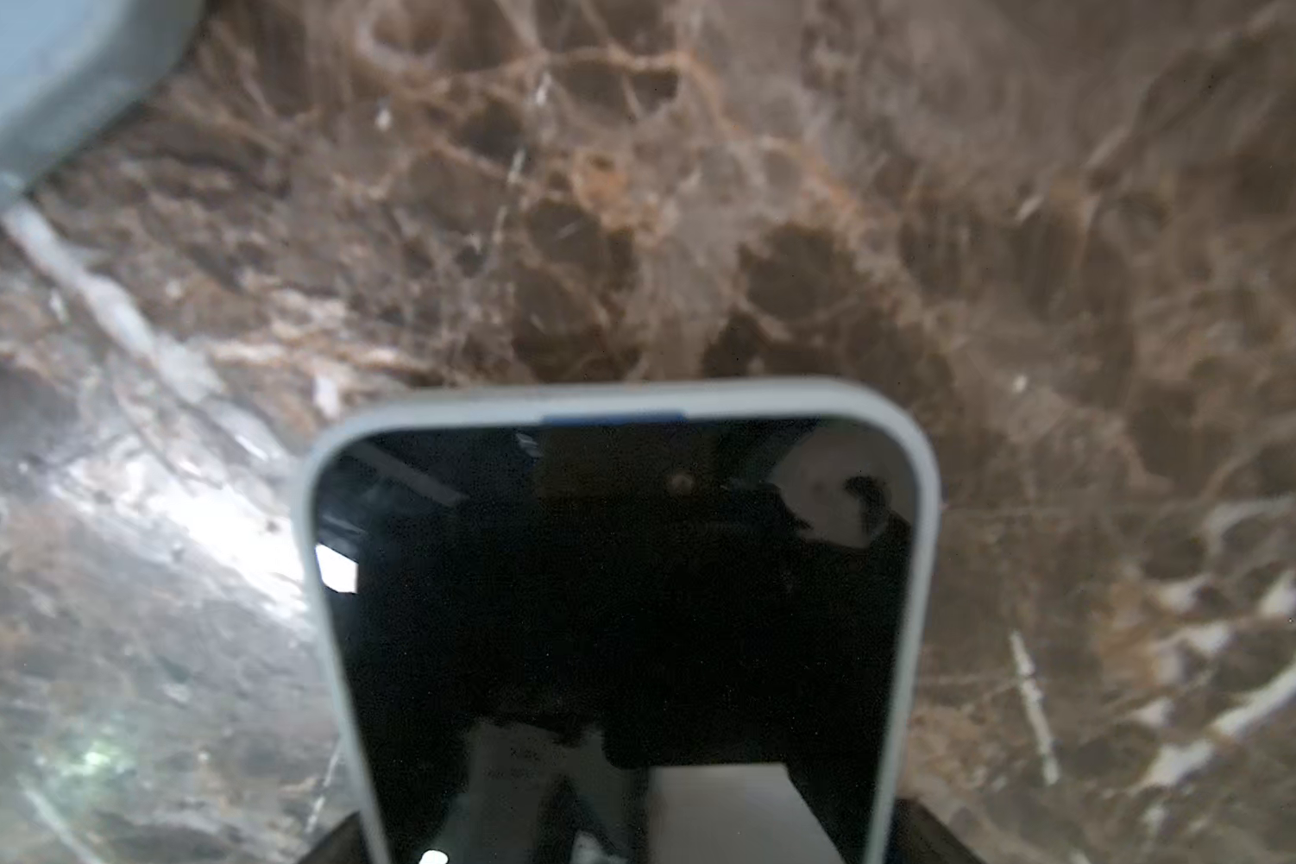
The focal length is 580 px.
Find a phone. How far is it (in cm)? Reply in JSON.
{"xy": [620, 580], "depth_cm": 7.0}
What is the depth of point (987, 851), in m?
0.101
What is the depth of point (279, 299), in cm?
6.8
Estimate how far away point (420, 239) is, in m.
0.067
